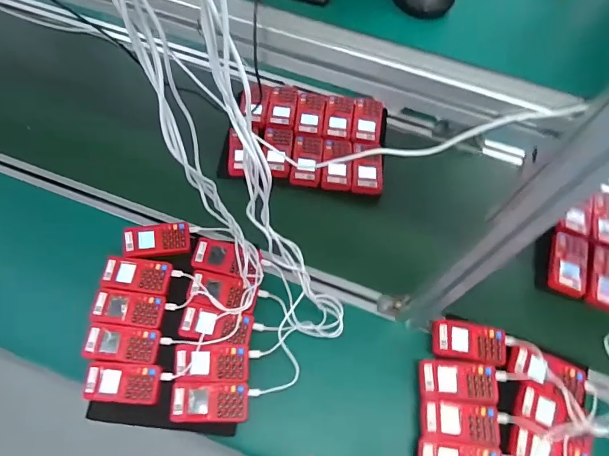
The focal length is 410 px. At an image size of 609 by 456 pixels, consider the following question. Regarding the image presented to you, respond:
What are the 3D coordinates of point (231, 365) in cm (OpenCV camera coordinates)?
(-12.3, 23.0, 65.4)

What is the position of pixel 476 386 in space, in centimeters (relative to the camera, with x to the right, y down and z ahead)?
(28.4, 26.4, 67.6)

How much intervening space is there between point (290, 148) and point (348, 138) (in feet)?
0.422

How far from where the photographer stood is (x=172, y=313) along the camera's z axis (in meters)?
0.705

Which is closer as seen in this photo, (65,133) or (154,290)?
(154,290)

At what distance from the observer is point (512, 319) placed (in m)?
0.793

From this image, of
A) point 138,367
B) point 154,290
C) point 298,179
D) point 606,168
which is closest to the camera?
point 606,168

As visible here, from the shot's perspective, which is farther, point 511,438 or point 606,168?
point 511,438

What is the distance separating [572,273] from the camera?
2.621 feet

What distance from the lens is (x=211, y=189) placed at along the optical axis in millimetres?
480

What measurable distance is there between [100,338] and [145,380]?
109 millimetres

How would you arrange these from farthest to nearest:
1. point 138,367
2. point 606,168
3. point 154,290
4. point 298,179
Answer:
point 298,179, point 154,290, point 138,367, point 606,168

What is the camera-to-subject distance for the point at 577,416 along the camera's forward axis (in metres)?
0.635

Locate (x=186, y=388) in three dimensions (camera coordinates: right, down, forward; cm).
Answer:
(-19.5, 26.4, 63.4)

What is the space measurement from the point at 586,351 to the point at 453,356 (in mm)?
228

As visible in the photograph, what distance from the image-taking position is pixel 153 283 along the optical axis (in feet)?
2.333

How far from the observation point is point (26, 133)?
858 millimetres

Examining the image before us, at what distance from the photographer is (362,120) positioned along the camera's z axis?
0.930 metres

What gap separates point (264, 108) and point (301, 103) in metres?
0.086

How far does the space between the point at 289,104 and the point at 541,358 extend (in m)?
0.699

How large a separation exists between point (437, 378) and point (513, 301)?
242 millimetres

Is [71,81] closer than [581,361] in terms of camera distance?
No

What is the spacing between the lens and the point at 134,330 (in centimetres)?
67.1
